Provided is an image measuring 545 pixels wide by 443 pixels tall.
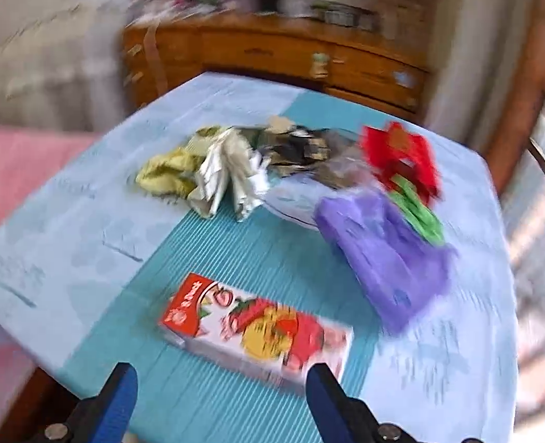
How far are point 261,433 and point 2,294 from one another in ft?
0.988

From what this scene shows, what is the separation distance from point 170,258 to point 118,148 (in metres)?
0.250

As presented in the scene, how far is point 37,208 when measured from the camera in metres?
0.341

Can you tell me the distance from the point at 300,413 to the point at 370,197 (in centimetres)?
21.2

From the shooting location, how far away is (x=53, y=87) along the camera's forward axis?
1.179m

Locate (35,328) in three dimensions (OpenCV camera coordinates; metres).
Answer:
(-0.222, 0.092, 0.224)

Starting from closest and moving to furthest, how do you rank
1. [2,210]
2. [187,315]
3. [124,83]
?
[187,315]
[2,210]
[124,83]

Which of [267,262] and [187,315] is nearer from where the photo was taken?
[187,315]

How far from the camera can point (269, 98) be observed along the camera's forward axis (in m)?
0.600

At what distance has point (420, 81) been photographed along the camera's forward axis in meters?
0.882

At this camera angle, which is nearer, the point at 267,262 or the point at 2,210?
the point at 267,262

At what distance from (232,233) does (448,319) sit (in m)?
0.244

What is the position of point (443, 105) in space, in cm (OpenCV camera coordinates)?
(50.5, -35.8, 79.2)

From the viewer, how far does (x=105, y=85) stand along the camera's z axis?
3.936 feet

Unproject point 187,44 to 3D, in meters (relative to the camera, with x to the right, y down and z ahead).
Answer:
(-0.282, -0.689, 1.046)

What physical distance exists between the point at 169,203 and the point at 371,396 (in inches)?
11.54

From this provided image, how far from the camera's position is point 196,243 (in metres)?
0.316

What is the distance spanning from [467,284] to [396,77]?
2.691 ft

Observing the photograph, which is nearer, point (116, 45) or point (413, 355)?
point (413, 355)

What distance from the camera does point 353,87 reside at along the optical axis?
0.988 metres

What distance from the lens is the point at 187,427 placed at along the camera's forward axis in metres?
0.189

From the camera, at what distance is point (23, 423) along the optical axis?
0.476 meters

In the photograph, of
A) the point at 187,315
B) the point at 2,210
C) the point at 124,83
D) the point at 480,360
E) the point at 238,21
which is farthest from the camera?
the point at 124,83
